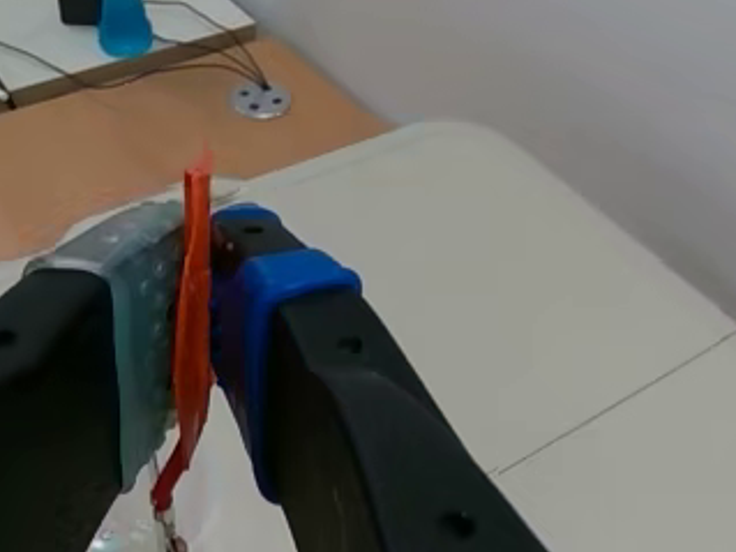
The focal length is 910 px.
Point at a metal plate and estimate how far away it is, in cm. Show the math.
Pixel: (254, 102)
Opposite edges: (231, 101), (291, 101)
Apparent size = 291 − 231 = 60 px
Real size ≈ 7.3 cm
Distance from the camera = focal length × real size / apparent size = 910 × 7.3 / 60 = 110.7 cm
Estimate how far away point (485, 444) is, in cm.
49.8
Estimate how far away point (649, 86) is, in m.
0.74
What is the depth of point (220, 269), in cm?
12.0
